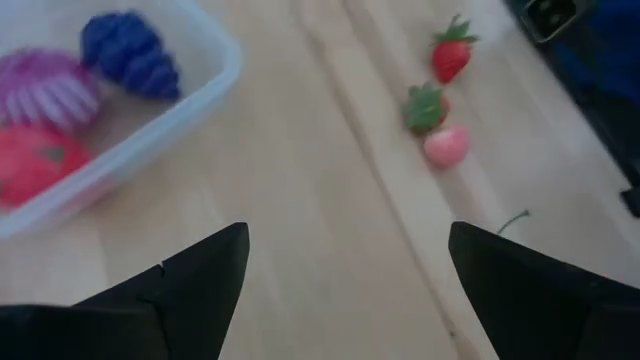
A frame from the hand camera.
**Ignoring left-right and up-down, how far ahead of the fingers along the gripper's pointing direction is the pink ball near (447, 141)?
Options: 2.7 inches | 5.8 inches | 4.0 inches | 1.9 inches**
5.8 inches

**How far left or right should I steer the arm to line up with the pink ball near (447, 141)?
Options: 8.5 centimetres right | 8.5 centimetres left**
8.5 centimetres right

